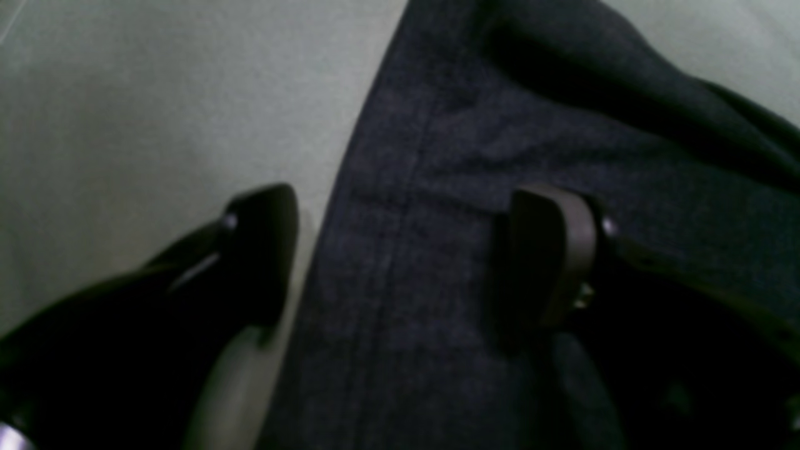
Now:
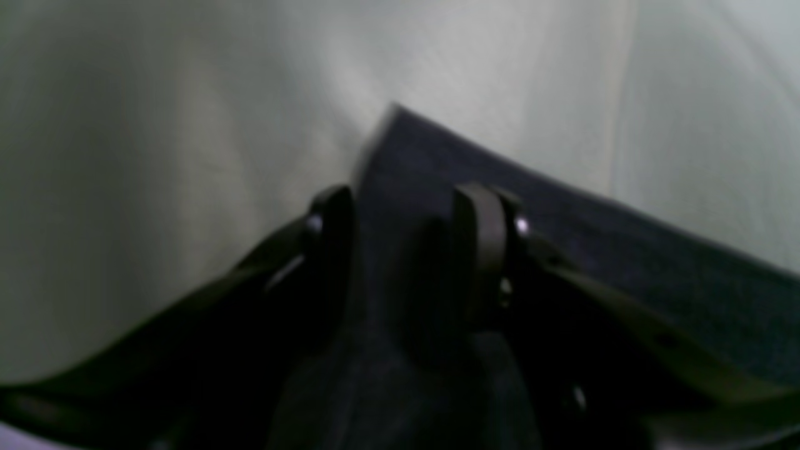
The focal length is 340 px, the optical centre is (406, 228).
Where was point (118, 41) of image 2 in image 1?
[30, 103]
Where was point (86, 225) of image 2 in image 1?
[18, 315]
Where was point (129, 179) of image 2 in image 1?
[56, 258]
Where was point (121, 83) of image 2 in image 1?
[38, 150]
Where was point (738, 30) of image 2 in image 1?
out of view
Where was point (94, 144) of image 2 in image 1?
[17, 223]
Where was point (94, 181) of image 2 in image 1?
[21, 265]
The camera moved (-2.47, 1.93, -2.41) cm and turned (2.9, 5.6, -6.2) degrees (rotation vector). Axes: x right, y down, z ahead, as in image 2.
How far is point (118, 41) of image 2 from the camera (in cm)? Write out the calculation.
In image 1: (30, 103)
Lens distortion: too large to triangulate
Depth by eye ≈ 12.7 cm
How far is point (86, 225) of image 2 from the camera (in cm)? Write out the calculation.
In image 1: (18, 315)
Lens distortion: too large to triangulate
Depth by eye ≈ 11.4 cm
